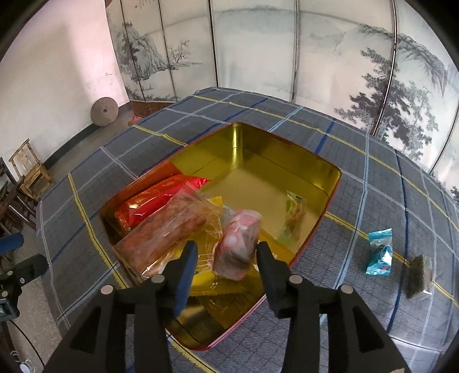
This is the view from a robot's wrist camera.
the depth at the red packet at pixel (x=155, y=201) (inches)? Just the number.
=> 6.4
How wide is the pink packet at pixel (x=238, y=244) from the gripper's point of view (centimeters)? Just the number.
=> 2.2
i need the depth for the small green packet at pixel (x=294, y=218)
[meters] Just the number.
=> 0.185
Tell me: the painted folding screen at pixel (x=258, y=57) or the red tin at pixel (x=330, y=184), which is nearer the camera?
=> red tin
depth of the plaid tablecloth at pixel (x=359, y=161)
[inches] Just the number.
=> 10.5
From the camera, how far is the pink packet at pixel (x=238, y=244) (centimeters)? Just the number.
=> 10.4
